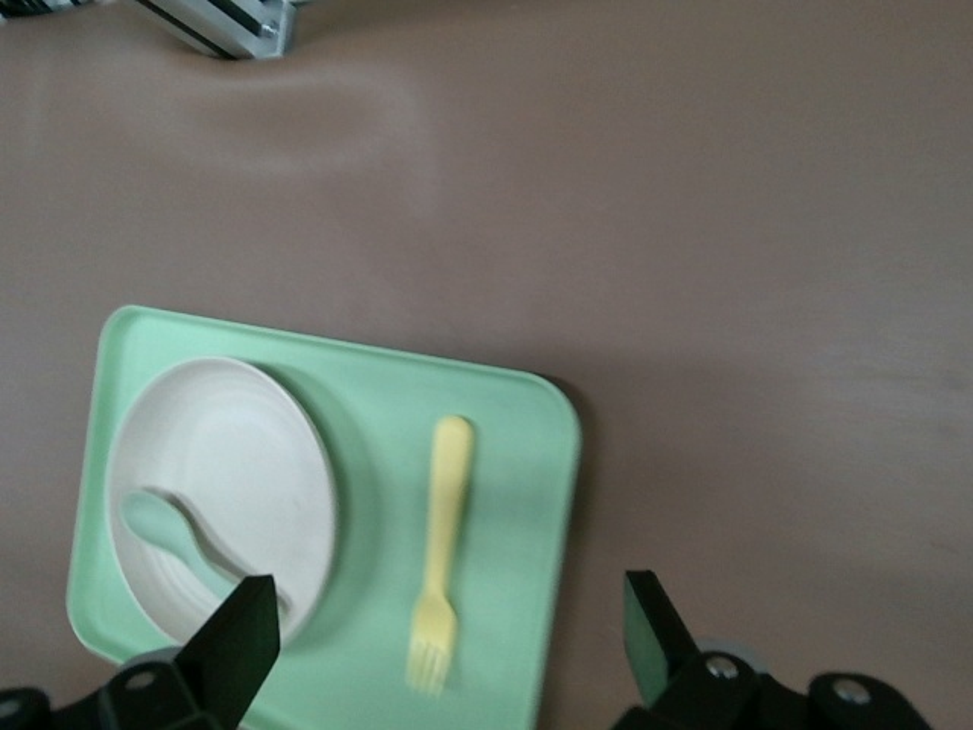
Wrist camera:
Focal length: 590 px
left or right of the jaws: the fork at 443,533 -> left
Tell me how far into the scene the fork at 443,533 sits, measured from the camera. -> 34.7 centimeters
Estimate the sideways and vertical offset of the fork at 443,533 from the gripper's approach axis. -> 1.5 centimeters to the left, then 5.9 centimeters down
